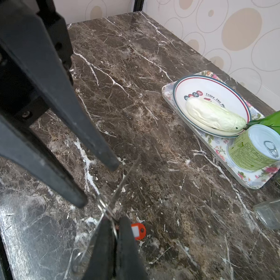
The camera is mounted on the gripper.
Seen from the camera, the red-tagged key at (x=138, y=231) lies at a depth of 25.6 cm.
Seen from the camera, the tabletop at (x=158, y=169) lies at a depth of 32.6 cm.
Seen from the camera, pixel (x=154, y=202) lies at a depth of 29.1 cm.
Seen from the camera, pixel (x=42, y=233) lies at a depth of 21.9 cm.
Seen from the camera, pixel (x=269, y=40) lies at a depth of 50.9 cm.
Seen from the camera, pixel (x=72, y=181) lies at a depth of 7.5 cm.
